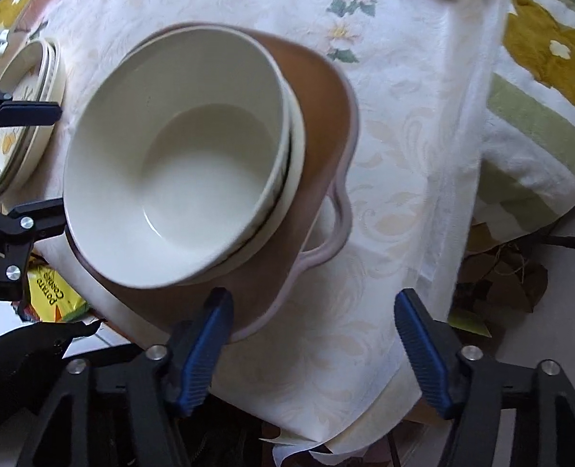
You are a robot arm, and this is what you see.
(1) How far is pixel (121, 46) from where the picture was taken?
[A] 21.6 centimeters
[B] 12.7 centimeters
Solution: [A]
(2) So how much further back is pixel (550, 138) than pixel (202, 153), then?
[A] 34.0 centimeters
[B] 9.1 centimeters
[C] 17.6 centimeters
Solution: [C]
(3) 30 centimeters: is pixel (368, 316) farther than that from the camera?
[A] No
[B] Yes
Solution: [A]
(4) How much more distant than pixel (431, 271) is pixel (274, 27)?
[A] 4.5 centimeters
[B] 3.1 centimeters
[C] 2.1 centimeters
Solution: [A]
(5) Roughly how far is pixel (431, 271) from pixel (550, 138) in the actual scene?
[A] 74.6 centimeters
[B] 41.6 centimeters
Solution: [B]
